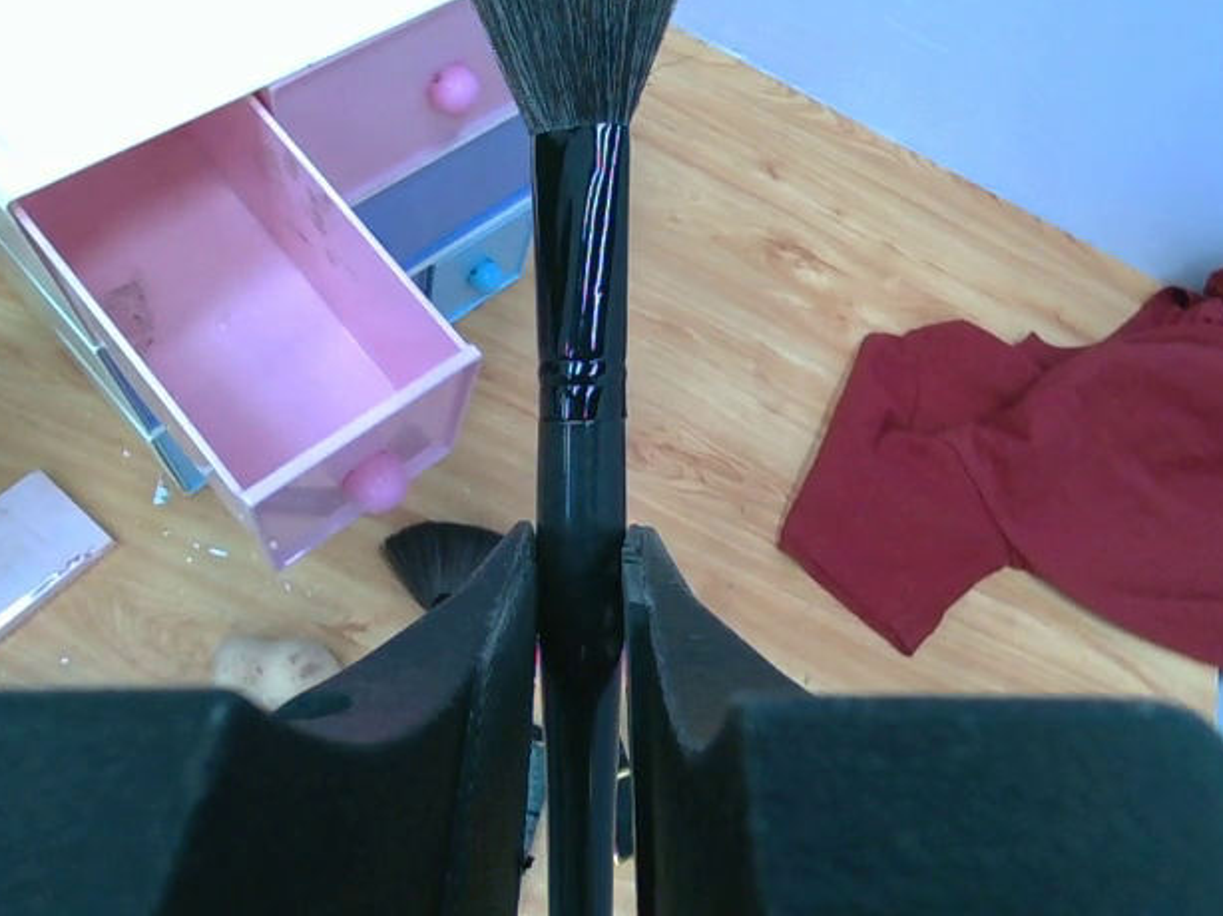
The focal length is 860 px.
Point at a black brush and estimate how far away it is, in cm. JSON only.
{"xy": [439, 548], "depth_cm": 44.4}
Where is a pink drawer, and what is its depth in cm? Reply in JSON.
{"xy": [297, 367], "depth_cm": 29.7}
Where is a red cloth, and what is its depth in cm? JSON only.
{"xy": [1118, 466], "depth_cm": 57.1}
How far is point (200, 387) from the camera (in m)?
0.29
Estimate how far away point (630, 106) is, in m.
0.12
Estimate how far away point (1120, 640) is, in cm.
54.2
